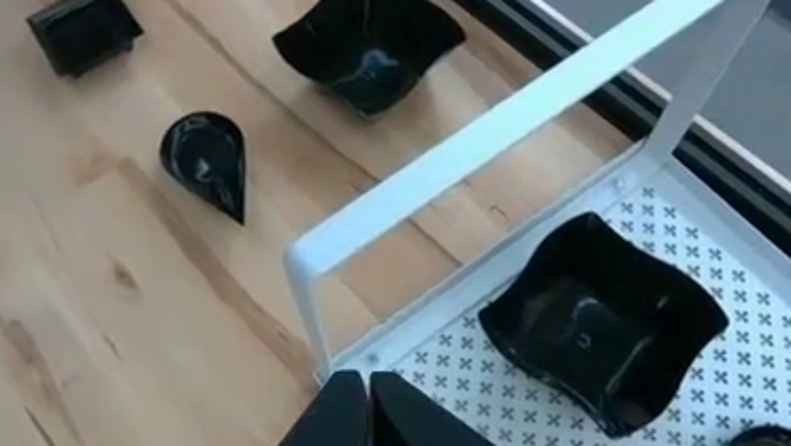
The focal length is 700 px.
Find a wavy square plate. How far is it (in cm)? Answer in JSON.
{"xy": [606, 327], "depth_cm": 35.2}
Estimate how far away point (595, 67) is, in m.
0.237
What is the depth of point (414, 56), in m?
0.419
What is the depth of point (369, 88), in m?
0.426
